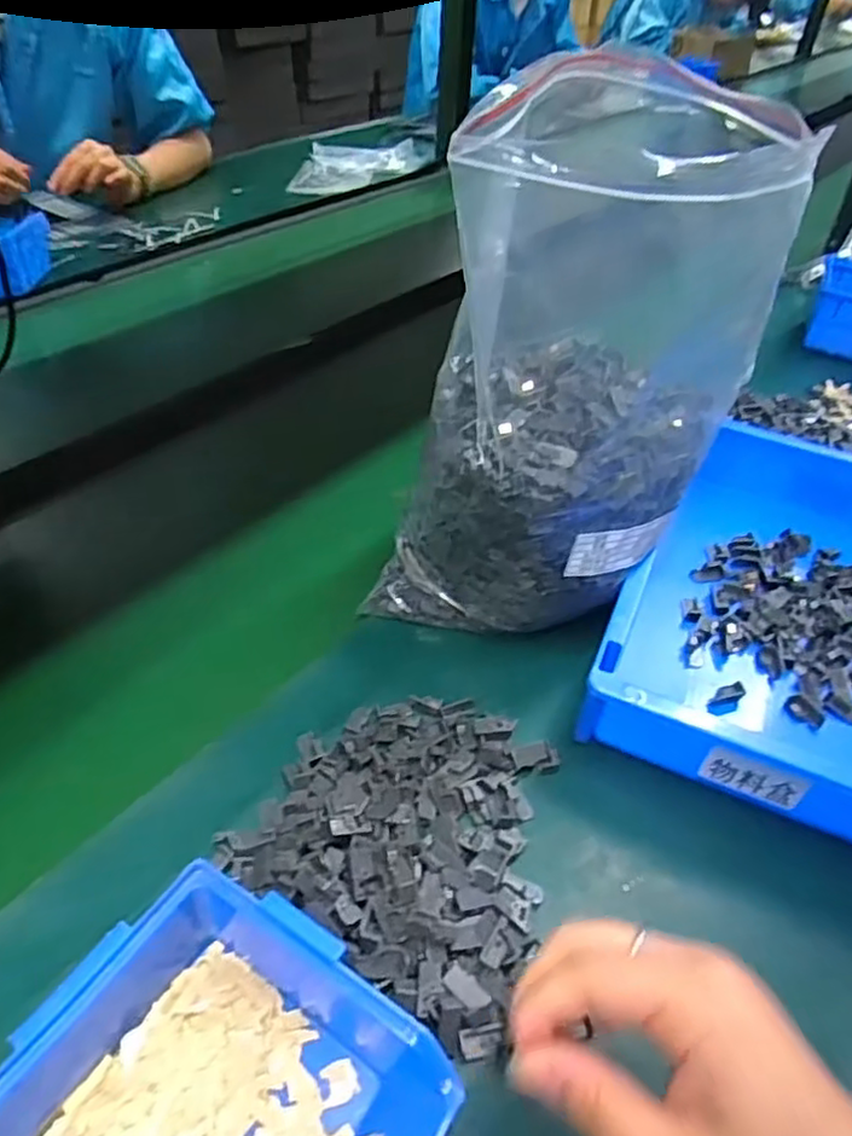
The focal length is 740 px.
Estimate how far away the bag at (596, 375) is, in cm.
41.7
